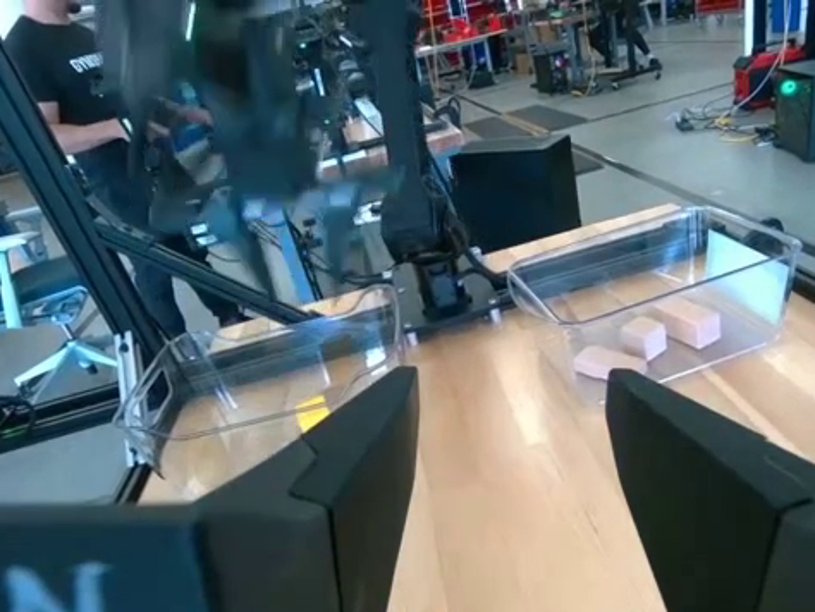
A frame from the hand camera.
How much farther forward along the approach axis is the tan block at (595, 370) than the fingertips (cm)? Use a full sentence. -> Depth-wise, along the approach, the tan block at (595, 370) lies in front of the fingers by 37.9 cm.
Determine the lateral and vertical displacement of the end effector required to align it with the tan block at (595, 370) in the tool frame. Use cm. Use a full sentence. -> To center the tan block at (595, 370) on the tool axis, the gripper moves 12.0 cm to the right and 19.0 cm down.
